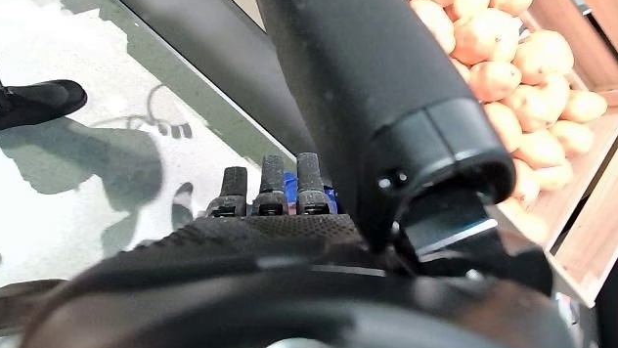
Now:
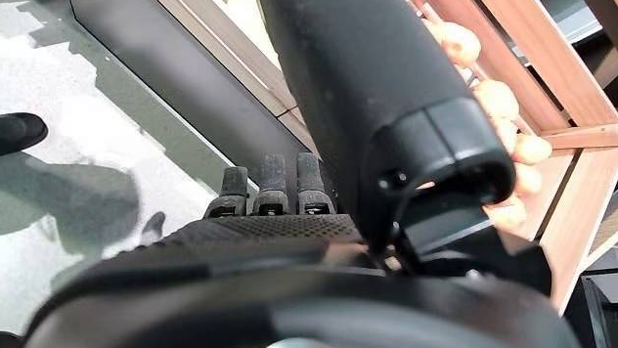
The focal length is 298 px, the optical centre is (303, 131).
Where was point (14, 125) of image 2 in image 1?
[56, 92]
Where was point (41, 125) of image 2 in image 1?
[81, 92]
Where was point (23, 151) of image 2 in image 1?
[67, 116]
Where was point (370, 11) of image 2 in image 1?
on the gripper
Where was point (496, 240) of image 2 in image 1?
on the gripper
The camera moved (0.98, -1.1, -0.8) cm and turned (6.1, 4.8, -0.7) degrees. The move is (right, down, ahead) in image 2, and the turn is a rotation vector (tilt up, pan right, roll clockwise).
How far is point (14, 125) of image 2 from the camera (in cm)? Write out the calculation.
In image 1: (56, 92)
Lens distortion: small
With the camera's turn undone = (56, 92) rotated by (-6.1, -4.8, 0.7) degrees = (14, 119)
Shift in y = 119 − 125 = -6 px, too small to triangulate
Depth ≈ 49.5 cm
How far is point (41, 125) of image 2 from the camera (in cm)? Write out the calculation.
In image 1: (81, 92)
Lens distortion: small
With the camera's turn undone = (81, 92) rotated by (-6.1, -4.8, 0.7) degrees = (42, 119)
Shift in y = 119 − 125 = -6 px, too small to triangulate
Depth ≈ 53.9 cm
